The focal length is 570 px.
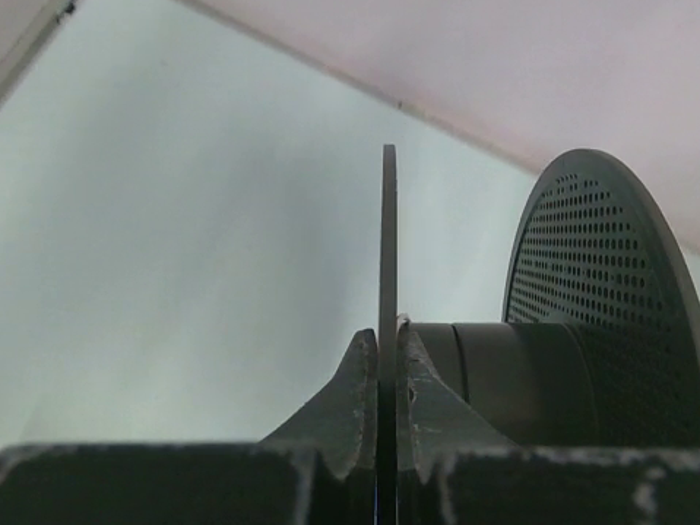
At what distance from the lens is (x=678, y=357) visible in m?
0.123

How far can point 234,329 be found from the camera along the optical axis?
0.386 metres

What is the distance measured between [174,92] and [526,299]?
0.318m

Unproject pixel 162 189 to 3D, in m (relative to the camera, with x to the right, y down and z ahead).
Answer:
(-0.130, -0.052, 0.408)

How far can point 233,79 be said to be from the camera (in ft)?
1.422

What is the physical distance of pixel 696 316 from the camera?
0.123 metres

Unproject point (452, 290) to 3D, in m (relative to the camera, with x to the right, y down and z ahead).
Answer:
(0.073, 0.019, 0.403)

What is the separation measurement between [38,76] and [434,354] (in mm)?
391

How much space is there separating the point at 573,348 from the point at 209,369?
26.7cm

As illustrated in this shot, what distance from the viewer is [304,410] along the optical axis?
0.095 metres

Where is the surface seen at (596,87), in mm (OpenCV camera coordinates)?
(152, -108, 338)

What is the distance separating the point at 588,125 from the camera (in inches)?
14.54

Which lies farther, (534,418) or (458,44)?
(458,44)

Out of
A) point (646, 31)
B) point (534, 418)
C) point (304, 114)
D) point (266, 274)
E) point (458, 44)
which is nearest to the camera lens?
point (534, 418)

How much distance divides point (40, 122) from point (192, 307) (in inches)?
6.78

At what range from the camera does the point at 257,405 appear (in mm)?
374

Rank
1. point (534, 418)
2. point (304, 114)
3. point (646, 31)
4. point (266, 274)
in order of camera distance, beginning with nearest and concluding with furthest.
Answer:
point (534, 418) → point (646, 31) → point (266, 274) → point (304, 114)

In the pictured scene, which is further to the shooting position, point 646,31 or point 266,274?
point 266,274

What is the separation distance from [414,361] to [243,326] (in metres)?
0.280

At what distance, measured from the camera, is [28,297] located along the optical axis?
38.3 centimetres

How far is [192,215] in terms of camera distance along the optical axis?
1.328 ft

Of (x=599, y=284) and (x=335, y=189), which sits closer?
(x=599, y=284)

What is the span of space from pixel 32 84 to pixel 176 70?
0.324ft
